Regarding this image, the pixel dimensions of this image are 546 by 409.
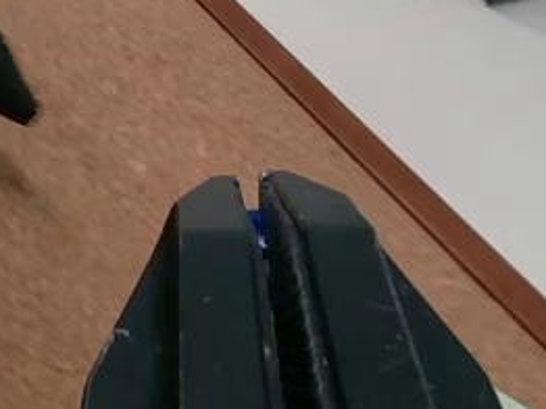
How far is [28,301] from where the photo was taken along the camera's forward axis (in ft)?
0.623

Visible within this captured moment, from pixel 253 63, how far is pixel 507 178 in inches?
4.63

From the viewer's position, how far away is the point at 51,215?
0.211 metres

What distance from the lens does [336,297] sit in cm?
7.3

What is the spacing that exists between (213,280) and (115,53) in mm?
217

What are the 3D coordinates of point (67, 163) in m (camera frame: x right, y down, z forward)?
(-0.058, -0.011, 0.227)

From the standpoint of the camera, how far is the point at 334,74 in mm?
350

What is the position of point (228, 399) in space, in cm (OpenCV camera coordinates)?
(-0.3, 1.4, 6.2)

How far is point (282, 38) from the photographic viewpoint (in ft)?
1.160

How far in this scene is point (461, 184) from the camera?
330mm

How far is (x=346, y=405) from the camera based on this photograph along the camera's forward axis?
6.4 cm

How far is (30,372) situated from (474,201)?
0.200 meters

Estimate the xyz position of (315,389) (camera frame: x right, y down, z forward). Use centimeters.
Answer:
(0.3, 1.4, 6.6)

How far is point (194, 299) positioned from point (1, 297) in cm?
13.2

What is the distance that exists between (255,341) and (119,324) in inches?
0.48

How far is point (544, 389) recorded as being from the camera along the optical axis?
9.89 inches

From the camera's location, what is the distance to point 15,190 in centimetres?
21.1
